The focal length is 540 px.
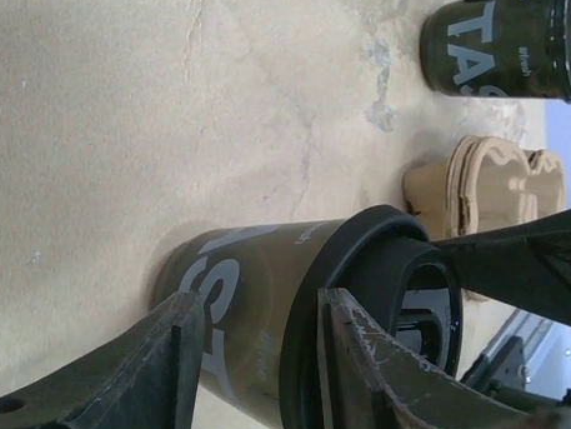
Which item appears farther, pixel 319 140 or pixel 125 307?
pixel 319 140

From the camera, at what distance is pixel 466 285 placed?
0.637ft

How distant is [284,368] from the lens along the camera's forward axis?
0.150m

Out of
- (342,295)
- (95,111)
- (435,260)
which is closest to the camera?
(342,295)

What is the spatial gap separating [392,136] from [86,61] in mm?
219

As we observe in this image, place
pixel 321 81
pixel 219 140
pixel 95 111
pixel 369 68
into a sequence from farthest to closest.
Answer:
pixel 369 68
pixel 321 81
pixel 219 140
pixel 95 111

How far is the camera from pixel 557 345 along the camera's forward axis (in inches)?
26.61

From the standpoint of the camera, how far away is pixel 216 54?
24.1cm

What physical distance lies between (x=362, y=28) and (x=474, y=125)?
0.590 feet

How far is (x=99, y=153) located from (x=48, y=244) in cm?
3.8

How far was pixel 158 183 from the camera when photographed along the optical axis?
0.222 metres

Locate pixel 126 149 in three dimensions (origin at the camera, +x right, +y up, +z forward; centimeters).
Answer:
(-6.2, 2.5, 21.0)

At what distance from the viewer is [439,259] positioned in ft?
0.577

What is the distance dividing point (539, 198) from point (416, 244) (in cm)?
35.1

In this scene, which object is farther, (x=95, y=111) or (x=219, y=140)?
(x=219, y=140)

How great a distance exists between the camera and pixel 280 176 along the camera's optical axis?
10.93 inches

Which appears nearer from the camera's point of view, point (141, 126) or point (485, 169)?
point (141, 126)

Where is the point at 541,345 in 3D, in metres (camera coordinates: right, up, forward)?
(0.302, -0.154, 0.628)

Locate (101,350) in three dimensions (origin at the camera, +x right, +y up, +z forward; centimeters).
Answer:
(-3.4, -2.5, 10.0)

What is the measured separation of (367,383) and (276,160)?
19.7 cm

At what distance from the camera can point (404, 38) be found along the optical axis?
0.363m

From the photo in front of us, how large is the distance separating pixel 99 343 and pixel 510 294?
0.152m

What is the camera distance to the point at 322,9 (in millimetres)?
296
